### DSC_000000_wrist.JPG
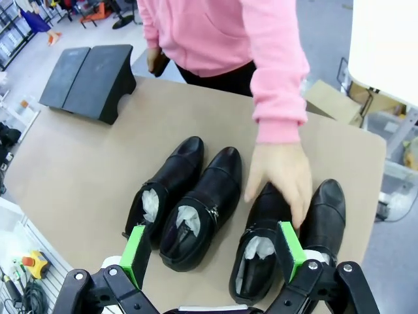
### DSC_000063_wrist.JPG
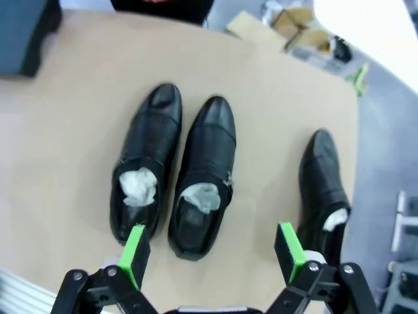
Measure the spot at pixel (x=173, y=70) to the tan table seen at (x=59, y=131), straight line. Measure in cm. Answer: 24.4 centimeters
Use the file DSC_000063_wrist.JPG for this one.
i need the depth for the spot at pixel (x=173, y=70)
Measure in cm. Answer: 42.7 centimeters
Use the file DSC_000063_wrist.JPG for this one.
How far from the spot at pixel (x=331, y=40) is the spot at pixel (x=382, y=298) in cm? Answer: 214.4 centimeters
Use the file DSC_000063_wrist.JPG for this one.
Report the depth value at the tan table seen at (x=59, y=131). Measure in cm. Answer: 37.7 centimeters
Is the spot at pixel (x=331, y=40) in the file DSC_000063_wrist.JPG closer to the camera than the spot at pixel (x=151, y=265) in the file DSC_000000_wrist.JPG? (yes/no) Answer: no
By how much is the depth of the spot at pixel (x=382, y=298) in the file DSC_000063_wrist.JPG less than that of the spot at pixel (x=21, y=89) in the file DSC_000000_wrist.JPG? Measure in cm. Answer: 163.2 centimeters
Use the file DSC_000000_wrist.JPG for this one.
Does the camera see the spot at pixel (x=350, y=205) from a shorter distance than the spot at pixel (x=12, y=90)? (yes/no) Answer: yes
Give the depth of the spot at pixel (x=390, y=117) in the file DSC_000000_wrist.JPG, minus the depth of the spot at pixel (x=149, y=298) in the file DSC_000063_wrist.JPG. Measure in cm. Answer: 85.0 centimeters
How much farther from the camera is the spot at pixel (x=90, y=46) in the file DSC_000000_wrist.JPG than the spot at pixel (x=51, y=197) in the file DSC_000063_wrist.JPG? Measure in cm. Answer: 255.4 centimeters
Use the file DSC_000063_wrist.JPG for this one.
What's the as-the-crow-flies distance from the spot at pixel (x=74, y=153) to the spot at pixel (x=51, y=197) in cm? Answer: 9.1 centimeters
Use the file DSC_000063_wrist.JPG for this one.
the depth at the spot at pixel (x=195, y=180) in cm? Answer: 31.0 centimeters
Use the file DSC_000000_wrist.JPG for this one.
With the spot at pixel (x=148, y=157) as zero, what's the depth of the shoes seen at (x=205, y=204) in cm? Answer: -17.7 centimeters
